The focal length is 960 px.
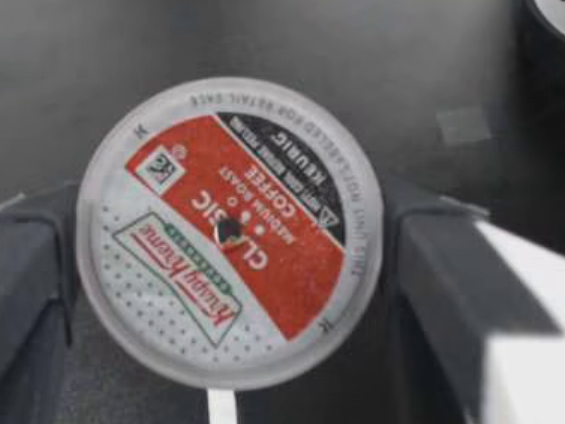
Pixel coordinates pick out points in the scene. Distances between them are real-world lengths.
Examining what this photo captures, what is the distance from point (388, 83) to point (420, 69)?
0.62 inches

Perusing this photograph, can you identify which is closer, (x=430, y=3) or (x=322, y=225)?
(x=322, y=225)

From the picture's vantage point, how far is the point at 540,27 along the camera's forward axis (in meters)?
0.384

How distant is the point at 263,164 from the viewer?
11.6cm

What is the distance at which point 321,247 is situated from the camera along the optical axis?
0.376 ft

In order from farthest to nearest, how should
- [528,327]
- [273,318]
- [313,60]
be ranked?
[313,60], [273,318], [528,327]

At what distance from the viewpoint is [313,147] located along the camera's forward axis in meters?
0.116

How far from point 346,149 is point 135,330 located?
0.034 m

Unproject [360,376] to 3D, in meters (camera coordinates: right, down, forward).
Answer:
(0.026, 0.055, 0.321)

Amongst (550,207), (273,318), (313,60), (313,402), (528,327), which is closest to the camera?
(528,327)

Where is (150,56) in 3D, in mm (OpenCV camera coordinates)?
(-60, -71, 432)

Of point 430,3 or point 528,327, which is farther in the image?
point 430,3

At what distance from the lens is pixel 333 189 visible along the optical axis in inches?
4.53

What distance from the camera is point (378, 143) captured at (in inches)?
15.36

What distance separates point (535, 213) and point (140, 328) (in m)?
0.272

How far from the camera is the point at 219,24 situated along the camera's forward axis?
444mm

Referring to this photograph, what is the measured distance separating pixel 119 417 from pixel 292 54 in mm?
187

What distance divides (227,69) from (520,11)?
0.416ft

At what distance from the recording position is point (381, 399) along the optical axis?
0.316m

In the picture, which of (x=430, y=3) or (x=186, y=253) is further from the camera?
(x=430, y=3)

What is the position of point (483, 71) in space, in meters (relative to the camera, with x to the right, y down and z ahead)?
(0.085, -0.060, 0.414)

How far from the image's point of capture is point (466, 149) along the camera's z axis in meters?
0.386
